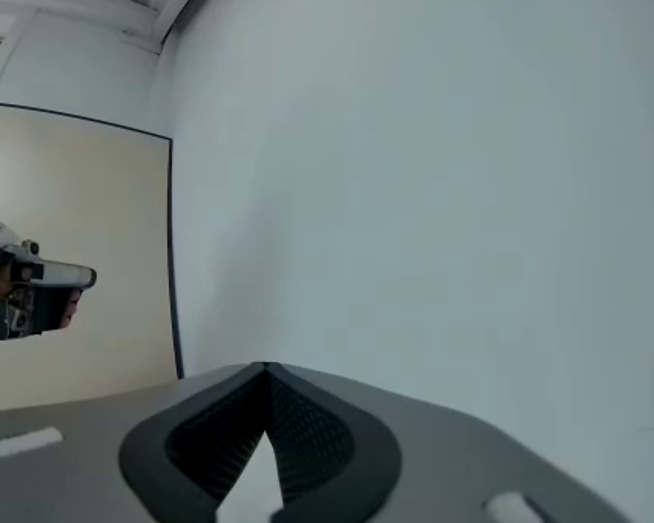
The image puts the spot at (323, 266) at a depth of 417 mm.
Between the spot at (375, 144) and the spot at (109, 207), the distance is 841 mm.
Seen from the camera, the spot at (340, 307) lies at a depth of 395 mm.
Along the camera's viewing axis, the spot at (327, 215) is 413 mm out.
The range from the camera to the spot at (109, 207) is 564 mm.
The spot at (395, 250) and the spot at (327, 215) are 136 mm apart.
